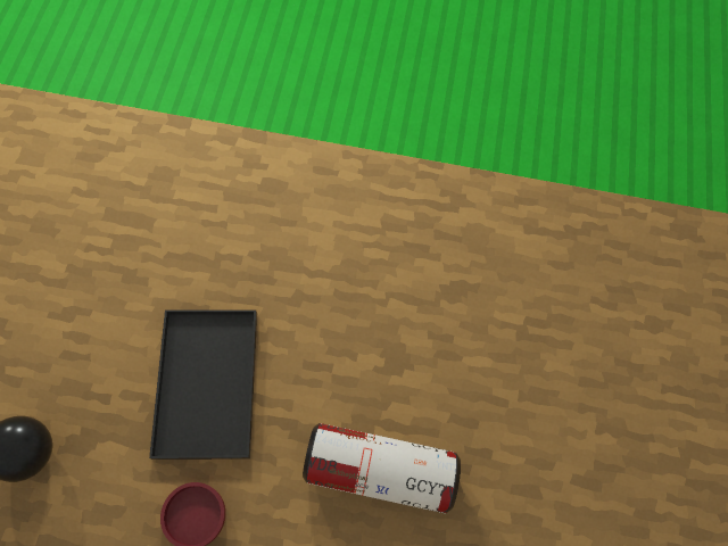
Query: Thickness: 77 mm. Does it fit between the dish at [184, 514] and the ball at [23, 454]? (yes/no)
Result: yes
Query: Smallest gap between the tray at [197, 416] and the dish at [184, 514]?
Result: 21 mm
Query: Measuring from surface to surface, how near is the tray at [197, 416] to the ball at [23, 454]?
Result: 84 mm
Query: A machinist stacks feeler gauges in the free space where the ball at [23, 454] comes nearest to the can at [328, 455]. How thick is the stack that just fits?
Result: 225 mm
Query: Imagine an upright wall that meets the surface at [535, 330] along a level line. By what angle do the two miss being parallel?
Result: 90°
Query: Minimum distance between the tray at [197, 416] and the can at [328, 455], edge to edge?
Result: 53 mm
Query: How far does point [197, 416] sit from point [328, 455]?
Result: 141 mm
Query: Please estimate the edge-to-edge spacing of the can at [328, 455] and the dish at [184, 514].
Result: 75 mm
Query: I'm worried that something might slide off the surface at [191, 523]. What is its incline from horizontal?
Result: 0°
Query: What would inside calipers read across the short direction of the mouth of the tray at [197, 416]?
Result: 86 mm
